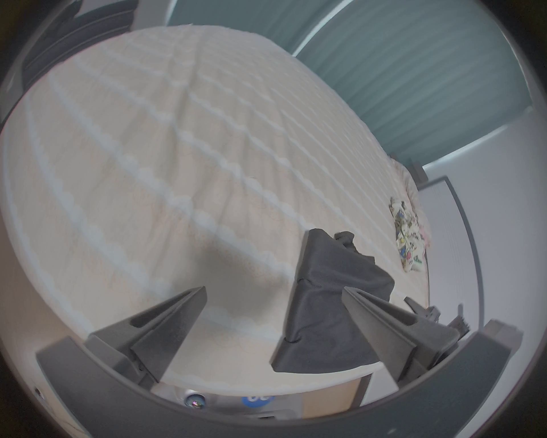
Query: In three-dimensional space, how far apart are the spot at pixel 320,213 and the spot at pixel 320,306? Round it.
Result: roughly 15 cm
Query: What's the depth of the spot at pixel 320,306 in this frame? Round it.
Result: roughly 16 cm
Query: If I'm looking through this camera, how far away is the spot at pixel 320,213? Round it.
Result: roughly 24 cm
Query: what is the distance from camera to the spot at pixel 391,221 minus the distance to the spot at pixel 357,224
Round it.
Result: roughly 18 cm
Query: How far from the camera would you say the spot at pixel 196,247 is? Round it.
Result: roughly 13 cm
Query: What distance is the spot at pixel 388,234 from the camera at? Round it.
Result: roughly 42 cm
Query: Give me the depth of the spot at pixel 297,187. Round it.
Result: roughly 23 cm
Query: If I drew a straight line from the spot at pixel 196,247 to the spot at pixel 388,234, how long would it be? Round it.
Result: roughly 55 cm
